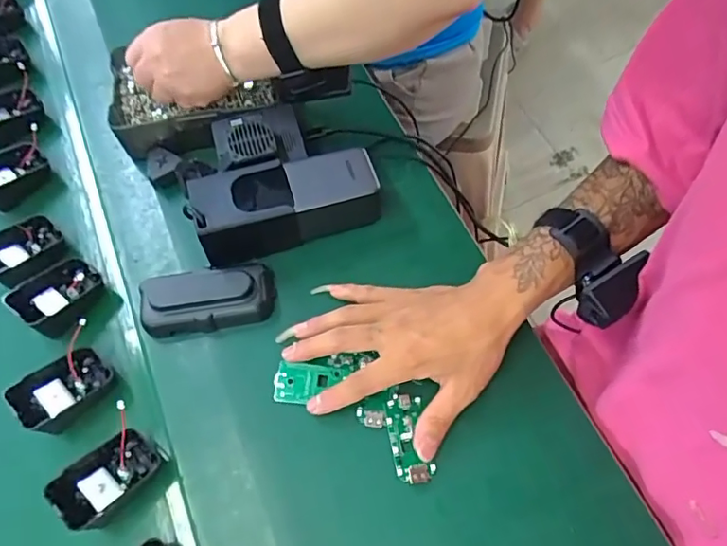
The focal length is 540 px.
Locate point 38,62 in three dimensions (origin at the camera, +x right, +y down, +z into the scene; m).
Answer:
(-0.373, -0.241, 0.636)

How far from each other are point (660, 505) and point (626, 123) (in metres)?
0.283

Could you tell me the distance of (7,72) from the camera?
608mm

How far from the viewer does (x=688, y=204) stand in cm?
29.3

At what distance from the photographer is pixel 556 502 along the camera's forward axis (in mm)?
400

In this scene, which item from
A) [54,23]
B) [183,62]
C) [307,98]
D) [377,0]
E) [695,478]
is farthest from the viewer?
[54,23]

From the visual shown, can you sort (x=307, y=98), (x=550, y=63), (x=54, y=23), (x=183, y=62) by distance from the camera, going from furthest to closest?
(x=550, y=63) → (x=54, y=23) → (x=307, y=98) → (x=183, y=62)

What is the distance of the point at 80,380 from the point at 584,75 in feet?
5.283

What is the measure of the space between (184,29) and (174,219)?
17.1 centimetres

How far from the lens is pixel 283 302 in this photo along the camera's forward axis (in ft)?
1.527

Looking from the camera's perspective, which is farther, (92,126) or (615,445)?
(92,126)

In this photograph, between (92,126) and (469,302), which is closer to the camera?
(469,302)

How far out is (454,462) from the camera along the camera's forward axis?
1.325ft

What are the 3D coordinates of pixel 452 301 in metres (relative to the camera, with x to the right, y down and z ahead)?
(0.067, 0.022, 0.411)

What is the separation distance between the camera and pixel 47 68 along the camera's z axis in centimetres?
64.0

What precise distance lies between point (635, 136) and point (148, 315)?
0.408 m

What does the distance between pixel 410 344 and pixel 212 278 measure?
0.174 meters

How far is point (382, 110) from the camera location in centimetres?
57.5

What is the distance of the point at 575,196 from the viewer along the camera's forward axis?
0.432 m

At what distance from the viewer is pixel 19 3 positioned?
699mm

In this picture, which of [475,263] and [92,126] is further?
[92,126]

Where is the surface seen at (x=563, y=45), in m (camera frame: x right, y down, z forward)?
(0.599, -0.677, 1.625)

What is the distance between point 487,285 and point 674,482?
0.179 metres
